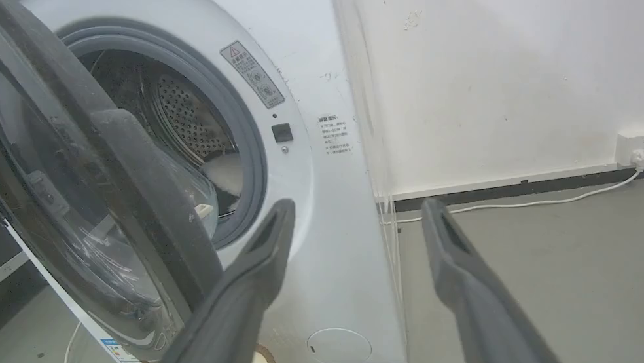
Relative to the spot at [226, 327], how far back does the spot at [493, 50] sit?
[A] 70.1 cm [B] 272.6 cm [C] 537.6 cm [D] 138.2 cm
[A]
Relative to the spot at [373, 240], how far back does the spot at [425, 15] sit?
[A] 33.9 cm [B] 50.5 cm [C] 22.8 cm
[A]
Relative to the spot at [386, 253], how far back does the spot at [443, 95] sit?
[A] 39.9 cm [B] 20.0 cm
[A]
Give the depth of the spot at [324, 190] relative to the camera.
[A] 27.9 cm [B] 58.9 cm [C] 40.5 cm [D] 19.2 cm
[C]
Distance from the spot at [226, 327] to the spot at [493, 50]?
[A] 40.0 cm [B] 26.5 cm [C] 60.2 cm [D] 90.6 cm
[D]
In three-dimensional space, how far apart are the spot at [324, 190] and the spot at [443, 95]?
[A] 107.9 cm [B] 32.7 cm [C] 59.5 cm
[C]
